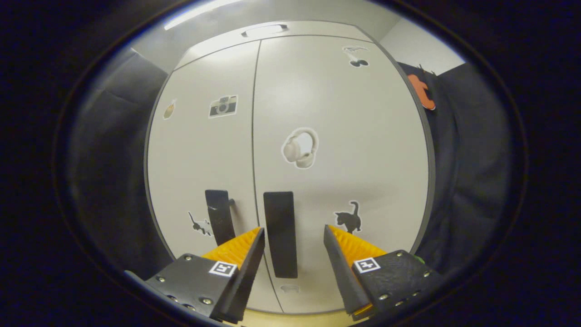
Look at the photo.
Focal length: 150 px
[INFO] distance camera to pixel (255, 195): 18.1 centimetres
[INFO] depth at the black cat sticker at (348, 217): 17.0 centimetres
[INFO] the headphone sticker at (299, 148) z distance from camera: 17.5 centimetres
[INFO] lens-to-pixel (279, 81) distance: 17.8 centimetres
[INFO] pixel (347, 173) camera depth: 16.9 centimetres
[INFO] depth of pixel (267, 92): 17.9 centimetres
